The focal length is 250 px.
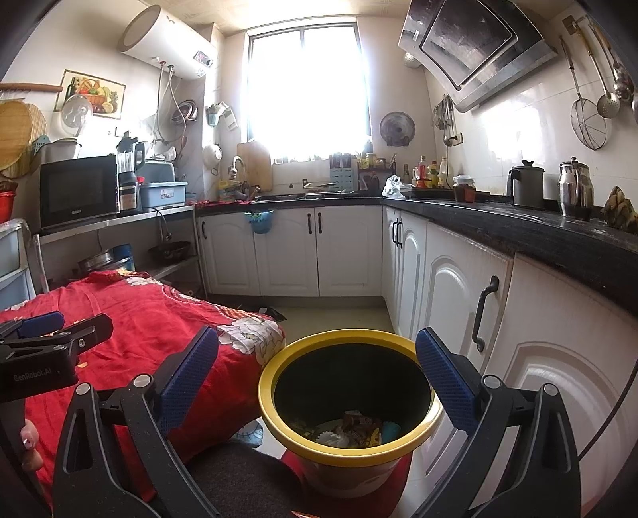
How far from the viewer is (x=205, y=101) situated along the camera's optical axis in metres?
1.64

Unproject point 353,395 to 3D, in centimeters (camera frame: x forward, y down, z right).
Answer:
(45.9, 28.4, 7.7)

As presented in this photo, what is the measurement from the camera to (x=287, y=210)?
150.6 centimetres

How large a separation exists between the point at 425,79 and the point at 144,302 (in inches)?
98.28

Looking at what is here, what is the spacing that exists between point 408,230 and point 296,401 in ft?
2.40

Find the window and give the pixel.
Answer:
(307,92)

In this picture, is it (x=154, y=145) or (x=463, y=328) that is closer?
(x=463, y=328)

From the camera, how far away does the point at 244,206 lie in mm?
1524

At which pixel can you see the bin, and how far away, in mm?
[351,403], 464 mm

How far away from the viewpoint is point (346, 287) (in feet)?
5.28

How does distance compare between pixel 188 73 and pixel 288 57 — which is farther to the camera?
pixel 288 57

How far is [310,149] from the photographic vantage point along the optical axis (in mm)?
1993

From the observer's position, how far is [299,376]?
1.324 ft

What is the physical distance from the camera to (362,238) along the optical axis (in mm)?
1497

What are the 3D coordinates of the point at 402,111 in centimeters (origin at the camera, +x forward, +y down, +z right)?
(171.9, -128.7, 72.7)

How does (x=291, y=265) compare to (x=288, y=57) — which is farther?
(x=288, y=57)

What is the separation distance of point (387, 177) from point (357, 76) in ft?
3.53

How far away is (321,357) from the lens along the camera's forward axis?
0.43 meters

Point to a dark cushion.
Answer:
[247, 482]

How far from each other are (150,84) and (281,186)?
1.51 metres
